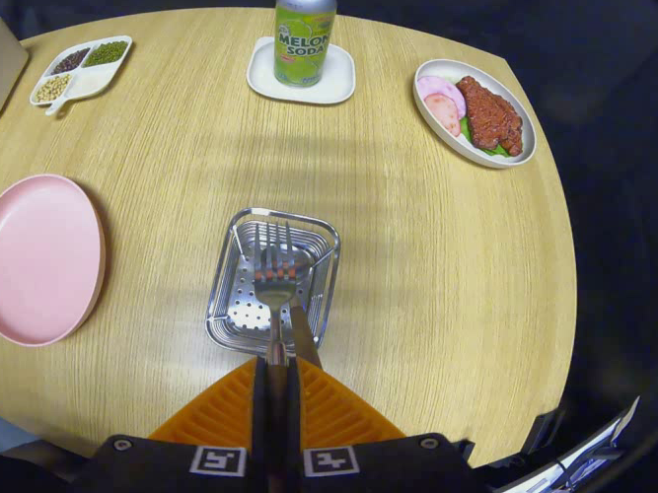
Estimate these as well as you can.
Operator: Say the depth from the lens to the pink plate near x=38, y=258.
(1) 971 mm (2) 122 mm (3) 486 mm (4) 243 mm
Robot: 4
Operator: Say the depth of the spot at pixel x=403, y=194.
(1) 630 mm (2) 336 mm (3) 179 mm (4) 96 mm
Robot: 2
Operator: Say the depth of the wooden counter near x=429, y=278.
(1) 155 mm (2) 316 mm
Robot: 2
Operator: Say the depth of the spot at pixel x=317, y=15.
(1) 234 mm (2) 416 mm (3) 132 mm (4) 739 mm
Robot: 1
